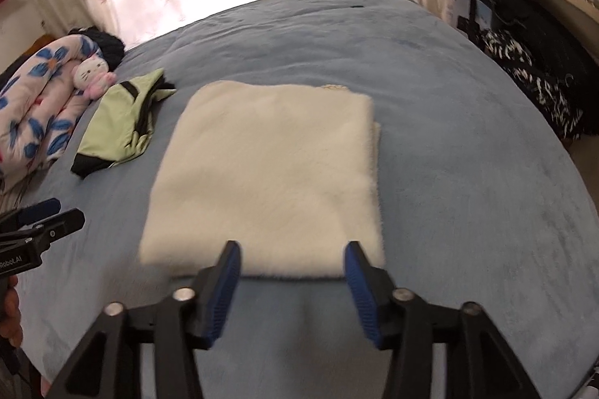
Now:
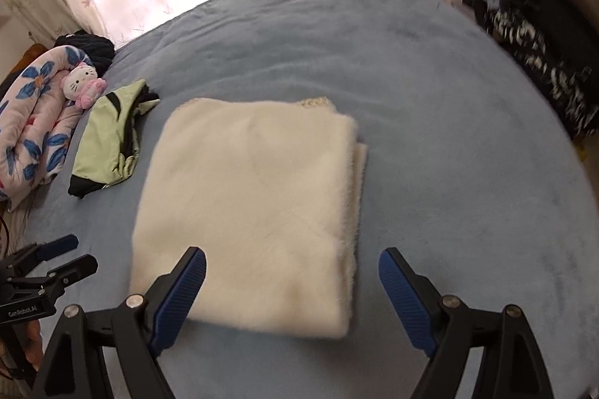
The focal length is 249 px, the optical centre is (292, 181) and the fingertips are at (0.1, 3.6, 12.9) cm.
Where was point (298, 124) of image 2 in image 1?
[321, 100]
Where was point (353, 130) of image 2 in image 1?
[370, 105]
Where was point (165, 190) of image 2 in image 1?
[193, 148]
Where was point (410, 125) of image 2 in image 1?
[416, 110]
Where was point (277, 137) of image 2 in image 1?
[301, 108]
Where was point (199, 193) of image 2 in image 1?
[228, 150]
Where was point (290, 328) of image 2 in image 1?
[322, 264]
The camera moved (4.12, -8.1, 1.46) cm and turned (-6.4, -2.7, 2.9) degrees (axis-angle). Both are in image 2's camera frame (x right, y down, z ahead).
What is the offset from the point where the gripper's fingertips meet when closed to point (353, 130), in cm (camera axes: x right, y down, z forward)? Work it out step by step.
Match in image 1: (370, 105)
Lens distortion: small
Without the rotation = (370, 105) rotated by (6.4, 2.7, -2.9) degrees = (382, 67)
Disparity in y = 67 - 130 = -63 px
Pixels from centre = 67 - 181 = -114 px
Depth = (focal length · move down - pixels from centre · move ahead) / disparity = (249 · (-8.1) - (-114) · 1.46) / (-63) = (-2016.9 - (-166.44)) / (-63) = -1850.46 / (-63) = 29.4 cm
Right of the camera ≈ 7.5 cm
Down from the camera ≈ -6.3 cm
Offset = (right, down, depth) - fingertips = (7.5, -6.3, 29.4) - (0.1, 3.6, 12.9) = (7.4, -9.9, 16.5) cm
Is that point where the fingertips would close? no
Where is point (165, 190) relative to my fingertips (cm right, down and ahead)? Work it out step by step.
Match in image 1: (193, 148)
Lens distortion: large, but it mostly cancels out here
Without the rotation = (193, 148) rotated by (6.4, 2.7, -2.9) degrees = (202, 125)
Disparity in y = 125 - 190 = -65 px
Pixels from centre = 125 - 181 = -56 px
Depth = (focal length · move down - pixels from centre · move ahead) / disparity = (249 · (-8.1) - (-56) · 1.46) / (-65) = (-2016.9 - (-81.76)) / (-65) = -1935.14 / (-65) = 29.8 cm
Right of the camera ≈ -16.6 cm
Down from the camera ≈ 1.2 cm
Offset = (right, down, depth) - fingertips = (-16.6, 1.2, 29.8) - (0.1, 3.6, 12.9) = (-16.7, -2.4, 16.9) cm
Is that point where the fingertips would close? no
